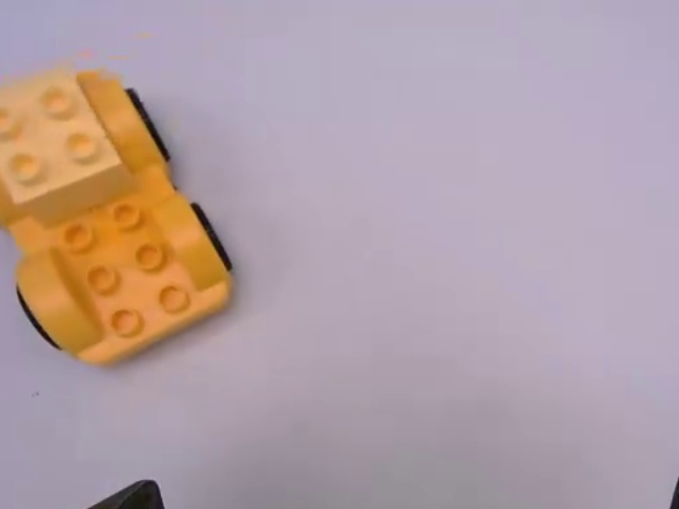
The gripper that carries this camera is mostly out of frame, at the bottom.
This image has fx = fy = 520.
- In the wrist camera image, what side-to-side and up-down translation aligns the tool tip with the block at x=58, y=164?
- Translate 10.6 centimetres to the left and 4.8 centimetres up.
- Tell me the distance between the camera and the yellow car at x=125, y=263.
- The depth is 16.7 centimetres.
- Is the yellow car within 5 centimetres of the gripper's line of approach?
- no
